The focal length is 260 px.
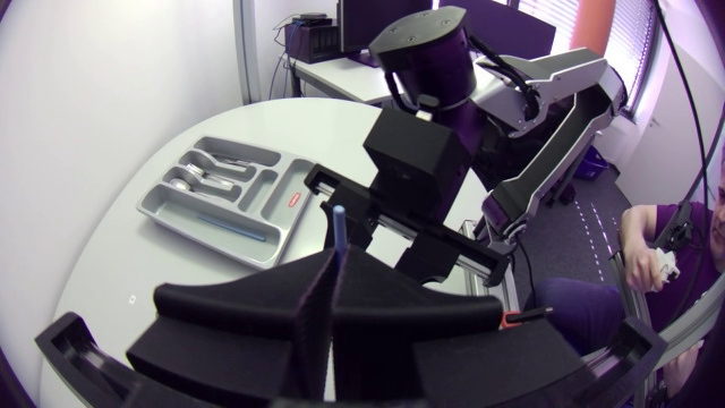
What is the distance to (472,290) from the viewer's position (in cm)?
37.5

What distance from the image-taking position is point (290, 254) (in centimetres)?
44.3

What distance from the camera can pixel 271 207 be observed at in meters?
0.497

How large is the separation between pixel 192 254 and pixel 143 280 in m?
0.129

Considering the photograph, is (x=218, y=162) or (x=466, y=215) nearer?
(x=466, y=215)

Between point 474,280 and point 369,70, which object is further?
point 369,70

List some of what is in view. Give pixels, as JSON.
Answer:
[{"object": "drawer organizer", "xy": [159, 210]}]

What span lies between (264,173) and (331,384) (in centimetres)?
43.2

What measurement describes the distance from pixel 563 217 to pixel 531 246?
56.0 centimetres

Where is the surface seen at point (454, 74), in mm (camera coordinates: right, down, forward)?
(66, -70, 143)

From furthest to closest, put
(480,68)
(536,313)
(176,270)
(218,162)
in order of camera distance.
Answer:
(218,162) → (176,270) → (536,313) → (480,68)

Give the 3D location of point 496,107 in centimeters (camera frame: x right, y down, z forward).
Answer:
(11.1, -6.0, 16.9)

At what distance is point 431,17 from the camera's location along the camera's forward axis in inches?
5.63

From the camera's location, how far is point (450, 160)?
0.128 meters

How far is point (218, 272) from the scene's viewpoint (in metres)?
0.399

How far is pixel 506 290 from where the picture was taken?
35.9cm

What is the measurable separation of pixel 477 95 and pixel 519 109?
0.051 meters

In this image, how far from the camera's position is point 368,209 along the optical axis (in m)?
0.167
